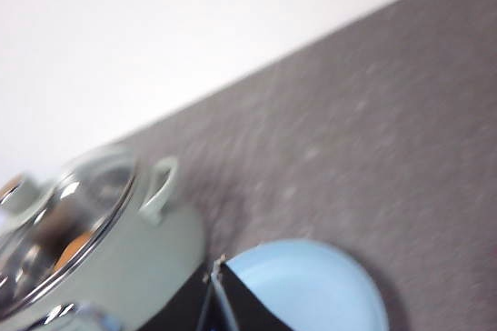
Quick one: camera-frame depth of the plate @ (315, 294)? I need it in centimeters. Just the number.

34.3

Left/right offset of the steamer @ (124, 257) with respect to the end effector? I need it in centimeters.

left: 7.8

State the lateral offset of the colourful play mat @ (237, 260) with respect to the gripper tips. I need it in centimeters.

Colourful play mat not visible

